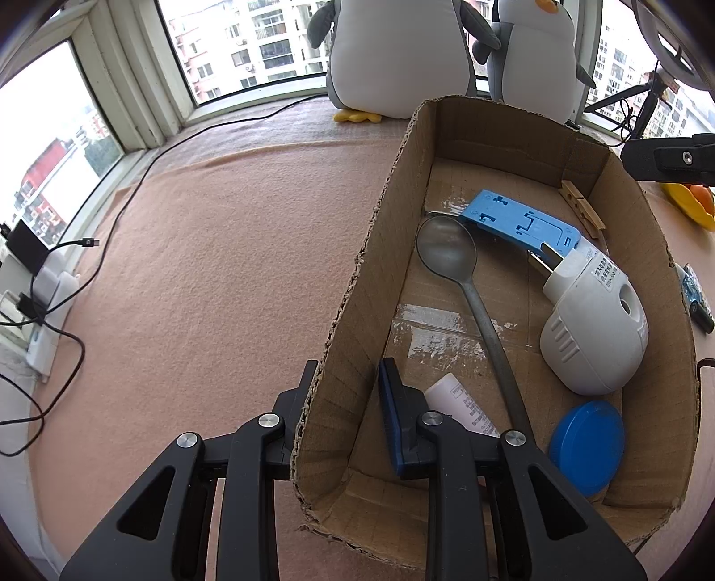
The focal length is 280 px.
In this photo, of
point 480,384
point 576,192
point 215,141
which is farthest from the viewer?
point 215,141

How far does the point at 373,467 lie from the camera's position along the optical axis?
0.348 ft

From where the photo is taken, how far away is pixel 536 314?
132 mm

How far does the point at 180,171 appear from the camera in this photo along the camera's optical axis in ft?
0.898

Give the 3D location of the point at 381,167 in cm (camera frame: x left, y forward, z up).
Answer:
(-2.5, 21.6, 11.1)

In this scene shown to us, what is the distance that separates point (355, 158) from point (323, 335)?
168 mm

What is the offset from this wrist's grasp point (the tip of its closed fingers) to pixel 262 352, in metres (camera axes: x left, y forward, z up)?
(0.050, 0.015, 0.004)

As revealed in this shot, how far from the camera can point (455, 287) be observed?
0.148m

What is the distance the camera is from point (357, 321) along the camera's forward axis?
0.095m

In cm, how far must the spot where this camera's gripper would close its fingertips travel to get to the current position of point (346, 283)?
5.3

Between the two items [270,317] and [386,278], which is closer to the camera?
[386,278]

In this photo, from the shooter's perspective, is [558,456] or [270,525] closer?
[270,525]

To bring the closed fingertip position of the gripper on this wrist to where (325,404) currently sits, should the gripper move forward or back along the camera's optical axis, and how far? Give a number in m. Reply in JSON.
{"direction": "back", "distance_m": 0.053}

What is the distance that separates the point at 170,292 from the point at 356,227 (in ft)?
0.486

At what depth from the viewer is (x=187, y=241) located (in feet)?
0.662

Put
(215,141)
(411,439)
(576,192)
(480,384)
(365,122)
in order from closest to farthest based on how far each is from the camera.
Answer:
(411,439) < (480,384) < (576,192) < (365,122) < (215,141)

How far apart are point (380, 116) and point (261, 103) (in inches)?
8.96

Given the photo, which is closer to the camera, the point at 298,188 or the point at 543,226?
the point at 543,226

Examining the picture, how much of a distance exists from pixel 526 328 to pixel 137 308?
0.900 ft

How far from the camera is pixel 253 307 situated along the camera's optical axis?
0.161m

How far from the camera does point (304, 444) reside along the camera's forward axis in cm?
6.5

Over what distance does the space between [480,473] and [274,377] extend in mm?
110

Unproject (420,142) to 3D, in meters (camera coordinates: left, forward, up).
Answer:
(-0.043, 0.153, 0.099)

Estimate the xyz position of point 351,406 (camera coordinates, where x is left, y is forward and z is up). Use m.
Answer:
(0.001, 0.099, -0.041)

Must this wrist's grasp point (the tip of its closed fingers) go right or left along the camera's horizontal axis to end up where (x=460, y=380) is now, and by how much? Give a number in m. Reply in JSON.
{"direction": "right", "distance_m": 0.052}

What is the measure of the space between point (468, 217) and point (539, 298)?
0.067 m

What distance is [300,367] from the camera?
5.50 inches
